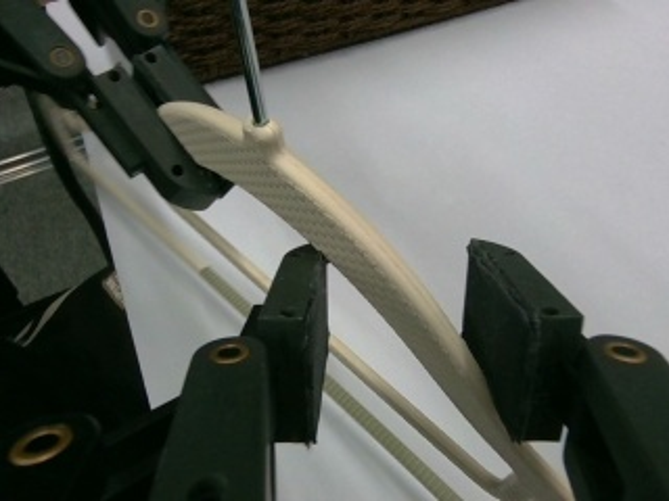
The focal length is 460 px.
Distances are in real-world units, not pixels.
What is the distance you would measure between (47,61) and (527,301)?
0.124 m

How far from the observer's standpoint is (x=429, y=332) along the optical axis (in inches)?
3.42

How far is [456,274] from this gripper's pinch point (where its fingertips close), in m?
0.124

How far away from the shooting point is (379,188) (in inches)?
10.33

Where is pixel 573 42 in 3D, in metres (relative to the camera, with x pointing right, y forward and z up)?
(0.186, 0.341, 0.162)

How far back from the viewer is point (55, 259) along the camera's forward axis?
3.374 ft

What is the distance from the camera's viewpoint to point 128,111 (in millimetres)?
113

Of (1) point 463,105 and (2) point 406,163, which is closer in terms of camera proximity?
(2) point 406,163

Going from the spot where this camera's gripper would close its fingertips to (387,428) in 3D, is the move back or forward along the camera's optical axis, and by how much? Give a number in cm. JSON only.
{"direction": "forward", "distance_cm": 7.4}

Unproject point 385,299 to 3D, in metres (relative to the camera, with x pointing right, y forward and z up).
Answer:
(0.010, 0.089, -0.010)

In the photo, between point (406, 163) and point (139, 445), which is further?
point (406, 163)

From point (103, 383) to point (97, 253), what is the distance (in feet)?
2.748

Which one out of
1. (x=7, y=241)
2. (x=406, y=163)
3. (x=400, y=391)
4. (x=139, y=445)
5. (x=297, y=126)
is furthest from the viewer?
(x=7, y=241)

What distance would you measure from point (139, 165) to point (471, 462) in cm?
15.4

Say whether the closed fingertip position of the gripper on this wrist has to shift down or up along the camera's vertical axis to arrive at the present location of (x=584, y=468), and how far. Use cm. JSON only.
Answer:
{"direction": "down", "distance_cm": 2.7}

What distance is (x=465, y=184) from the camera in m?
0.262

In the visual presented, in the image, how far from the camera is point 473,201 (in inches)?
9.99

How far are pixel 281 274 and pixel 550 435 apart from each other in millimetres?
56

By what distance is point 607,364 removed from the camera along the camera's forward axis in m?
0.064

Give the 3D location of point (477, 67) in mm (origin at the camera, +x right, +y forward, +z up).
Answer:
(105, 326, 134)

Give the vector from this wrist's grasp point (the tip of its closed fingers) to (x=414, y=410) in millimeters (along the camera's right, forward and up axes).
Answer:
(19, 77, -61)

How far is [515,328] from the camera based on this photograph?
0.250ft

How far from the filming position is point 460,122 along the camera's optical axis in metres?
0.293

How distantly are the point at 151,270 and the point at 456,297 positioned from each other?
0.155 metres

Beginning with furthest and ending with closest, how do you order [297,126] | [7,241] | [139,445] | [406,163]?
[7,241] > [297,126] > [406,163] > [139,445]

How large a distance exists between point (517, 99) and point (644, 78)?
10.0cm

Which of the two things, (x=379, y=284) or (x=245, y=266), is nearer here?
(x=379, y=284)
